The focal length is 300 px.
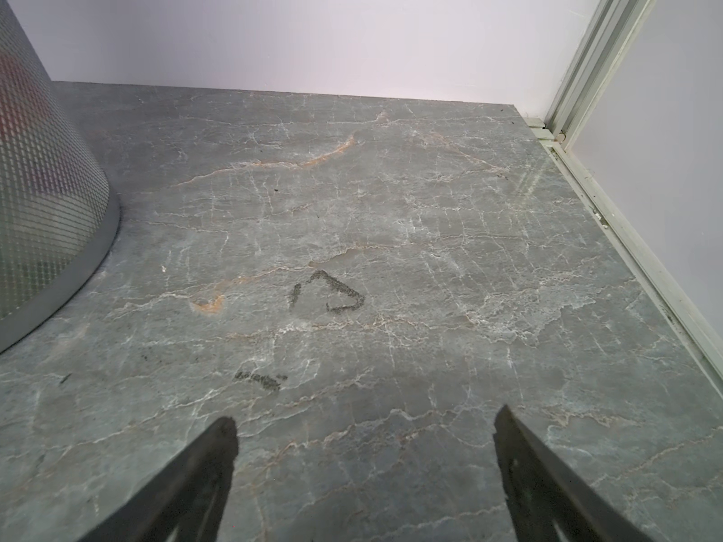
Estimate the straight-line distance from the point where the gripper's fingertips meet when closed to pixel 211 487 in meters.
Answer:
0.046

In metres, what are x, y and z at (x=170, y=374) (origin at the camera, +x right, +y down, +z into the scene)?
(-0.106, 0.053, 0.172)

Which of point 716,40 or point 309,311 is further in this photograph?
point 716,40

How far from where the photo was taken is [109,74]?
0.373 meters

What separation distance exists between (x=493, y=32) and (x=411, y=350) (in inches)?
14.61

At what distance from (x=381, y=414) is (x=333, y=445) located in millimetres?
28

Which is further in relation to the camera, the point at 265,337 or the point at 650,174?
the point at 650,174

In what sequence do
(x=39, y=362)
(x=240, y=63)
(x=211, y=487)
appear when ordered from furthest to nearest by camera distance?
(x=240, y=63) > (x=39, y=362) > (x=211, y=487)

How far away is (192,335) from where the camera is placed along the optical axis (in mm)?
186

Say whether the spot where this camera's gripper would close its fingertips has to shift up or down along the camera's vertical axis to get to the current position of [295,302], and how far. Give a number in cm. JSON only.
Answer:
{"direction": "up", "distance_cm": 2.8}

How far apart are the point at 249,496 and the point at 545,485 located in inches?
5.05

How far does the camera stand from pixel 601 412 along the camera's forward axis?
6.66 inches

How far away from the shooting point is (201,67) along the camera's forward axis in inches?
14.53

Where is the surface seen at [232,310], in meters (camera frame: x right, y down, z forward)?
(-0.083, 0.023, 0.198)

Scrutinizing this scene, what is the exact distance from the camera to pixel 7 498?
13.8 centimetres

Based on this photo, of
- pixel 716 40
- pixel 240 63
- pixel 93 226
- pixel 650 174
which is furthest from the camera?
pixel 240 63

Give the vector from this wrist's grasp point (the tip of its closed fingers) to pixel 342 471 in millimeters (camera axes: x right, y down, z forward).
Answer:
(-9, 42, 53)

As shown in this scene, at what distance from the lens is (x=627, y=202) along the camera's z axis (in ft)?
1.077

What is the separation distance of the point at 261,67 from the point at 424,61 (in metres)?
0.202

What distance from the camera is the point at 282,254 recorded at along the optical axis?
22.7 cm

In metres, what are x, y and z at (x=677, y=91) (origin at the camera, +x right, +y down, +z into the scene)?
(0.295, -0.157, 0.274)

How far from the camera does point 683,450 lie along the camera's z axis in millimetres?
160

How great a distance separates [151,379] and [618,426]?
0.839ft

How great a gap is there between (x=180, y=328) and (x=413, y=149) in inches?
10.35

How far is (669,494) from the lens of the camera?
148mm

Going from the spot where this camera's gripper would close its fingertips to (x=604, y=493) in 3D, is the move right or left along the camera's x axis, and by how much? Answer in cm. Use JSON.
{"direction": "right", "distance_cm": 11.6}

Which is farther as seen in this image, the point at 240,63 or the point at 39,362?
the point at 240,63
